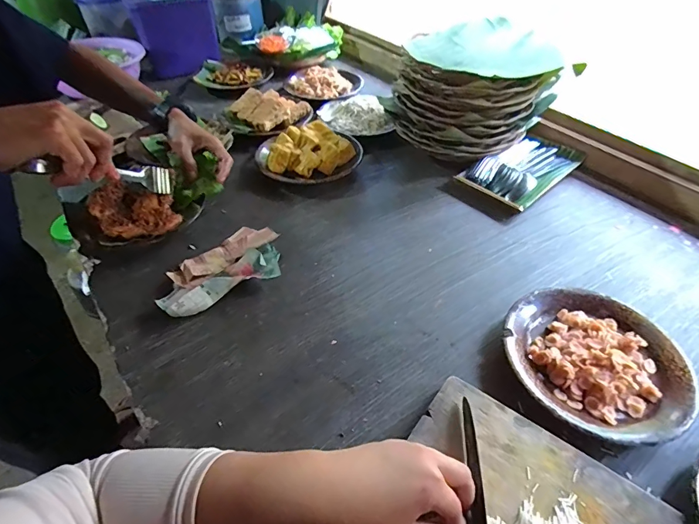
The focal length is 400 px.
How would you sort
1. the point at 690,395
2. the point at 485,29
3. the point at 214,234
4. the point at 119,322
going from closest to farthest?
the point at 690,395 < the point at 119,322 < the point at 214,234 < the point at 485,29

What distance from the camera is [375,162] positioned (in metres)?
0.72

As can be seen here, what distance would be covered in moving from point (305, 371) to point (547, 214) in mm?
460

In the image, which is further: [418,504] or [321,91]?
[321,91]

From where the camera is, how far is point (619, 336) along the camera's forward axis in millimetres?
449

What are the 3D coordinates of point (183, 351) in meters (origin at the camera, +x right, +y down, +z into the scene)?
(-0.189, 0.102, 0.454)

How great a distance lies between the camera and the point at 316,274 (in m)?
0.54

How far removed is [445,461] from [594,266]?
1.311ft

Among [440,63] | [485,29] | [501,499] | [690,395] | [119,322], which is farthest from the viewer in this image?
[485,29]

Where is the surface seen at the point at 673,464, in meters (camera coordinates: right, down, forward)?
(0.308, 0.193, 0.379)

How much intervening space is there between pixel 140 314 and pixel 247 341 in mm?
141

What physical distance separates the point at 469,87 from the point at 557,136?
0.802 feet

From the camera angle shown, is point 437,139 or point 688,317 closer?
point 688,317

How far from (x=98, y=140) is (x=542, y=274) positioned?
571 mm

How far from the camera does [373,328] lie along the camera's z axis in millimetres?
481

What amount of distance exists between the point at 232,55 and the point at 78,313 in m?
1.28

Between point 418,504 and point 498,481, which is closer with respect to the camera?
point 418,504

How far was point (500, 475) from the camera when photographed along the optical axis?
1.158 feet

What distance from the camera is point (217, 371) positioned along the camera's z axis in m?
0.44

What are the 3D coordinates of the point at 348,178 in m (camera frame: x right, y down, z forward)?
(-0.002, -0.144, 0.687)

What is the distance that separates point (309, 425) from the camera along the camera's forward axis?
396 millimetres

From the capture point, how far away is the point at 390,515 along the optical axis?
0.876 feet

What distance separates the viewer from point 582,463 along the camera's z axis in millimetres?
361
